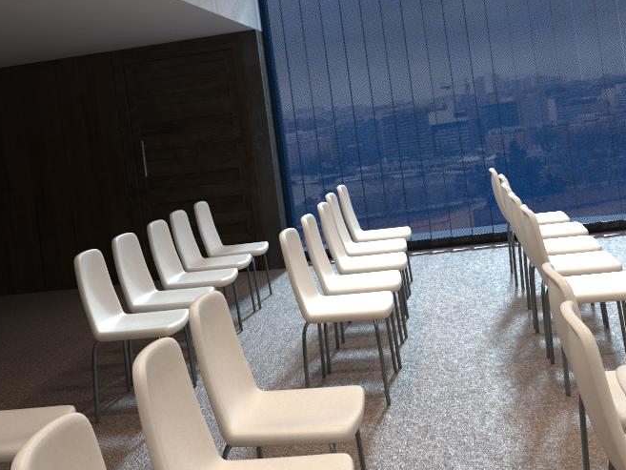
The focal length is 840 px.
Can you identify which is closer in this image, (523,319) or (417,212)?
(523,319)

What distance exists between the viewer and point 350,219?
7109 mm

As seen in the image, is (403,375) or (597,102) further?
(597,102)

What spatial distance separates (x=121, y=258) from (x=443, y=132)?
4119mm

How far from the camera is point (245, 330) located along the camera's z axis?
6.31m

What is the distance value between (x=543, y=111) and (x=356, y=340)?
12.3 ft

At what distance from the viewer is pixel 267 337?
6020 mm

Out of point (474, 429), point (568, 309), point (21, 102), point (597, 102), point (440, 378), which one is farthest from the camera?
point (21, 102)

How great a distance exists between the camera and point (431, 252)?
853cm

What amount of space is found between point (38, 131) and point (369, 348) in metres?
5.03

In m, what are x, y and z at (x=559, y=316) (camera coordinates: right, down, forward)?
(0.79, 0.26, 2.79)

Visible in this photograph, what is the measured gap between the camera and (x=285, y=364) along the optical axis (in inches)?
210

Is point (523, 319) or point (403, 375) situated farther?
point (523, 319)

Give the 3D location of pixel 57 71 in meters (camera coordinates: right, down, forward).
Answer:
(-2.73, -1.74, 8.67)

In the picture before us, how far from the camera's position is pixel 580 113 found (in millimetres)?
8213

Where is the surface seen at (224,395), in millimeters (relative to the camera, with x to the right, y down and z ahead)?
(-321, 567, 3108)

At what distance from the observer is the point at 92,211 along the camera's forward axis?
885 centimetres

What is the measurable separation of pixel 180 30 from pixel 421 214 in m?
3.04

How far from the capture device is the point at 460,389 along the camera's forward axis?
14.8ft

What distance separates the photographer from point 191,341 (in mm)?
5189

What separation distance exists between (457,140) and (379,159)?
805 millimetres

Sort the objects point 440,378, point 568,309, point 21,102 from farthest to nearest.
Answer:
point 21,102 > point 440,378 > point 568,309

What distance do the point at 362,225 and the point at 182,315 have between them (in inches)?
160
